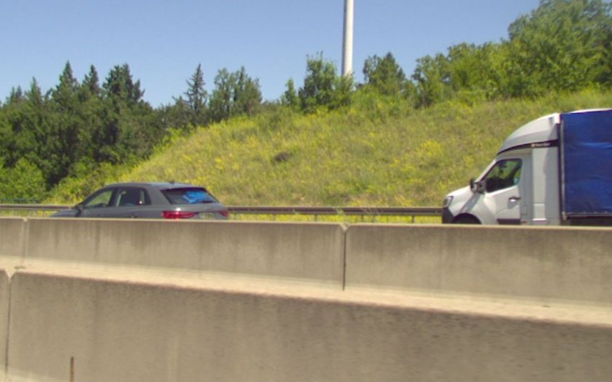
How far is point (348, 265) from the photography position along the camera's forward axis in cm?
788

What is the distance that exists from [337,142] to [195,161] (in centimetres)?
871

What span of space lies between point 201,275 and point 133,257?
1291 mm

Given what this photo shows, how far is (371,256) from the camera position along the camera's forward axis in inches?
300

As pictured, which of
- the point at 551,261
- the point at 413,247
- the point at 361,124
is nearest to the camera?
the point at 551,261

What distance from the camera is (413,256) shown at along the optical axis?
24.1ft

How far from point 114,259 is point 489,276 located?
527 centimetres

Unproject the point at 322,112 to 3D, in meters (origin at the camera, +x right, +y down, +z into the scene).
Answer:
(0.88, -4.35, 42.11)

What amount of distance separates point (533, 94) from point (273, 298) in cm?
2946

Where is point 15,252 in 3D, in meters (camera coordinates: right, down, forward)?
(-4.68, 0.96, 11.38)

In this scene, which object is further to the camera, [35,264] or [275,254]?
[35,264]

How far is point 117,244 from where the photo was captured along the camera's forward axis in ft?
32.6

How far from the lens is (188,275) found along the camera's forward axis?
29.8 ft

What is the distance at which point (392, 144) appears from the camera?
114 feet

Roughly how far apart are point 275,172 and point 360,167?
458 centimetres

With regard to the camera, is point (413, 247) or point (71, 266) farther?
point (71, 266)

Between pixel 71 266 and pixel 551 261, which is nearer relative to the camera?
pixel 551 261

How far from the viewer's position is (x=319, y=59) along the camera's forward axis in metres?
43.4

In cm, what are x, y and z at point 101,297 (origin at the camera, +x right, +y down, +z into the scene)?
(-281, 142, 984)

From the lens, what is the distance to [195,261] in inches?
357

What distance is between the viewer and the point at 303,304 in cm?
792

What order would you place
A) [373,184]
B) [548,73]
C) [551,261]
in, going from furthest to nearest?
[548,73]
[373,184]
[551,261]

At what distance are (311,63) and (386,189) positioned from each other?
14.2 m
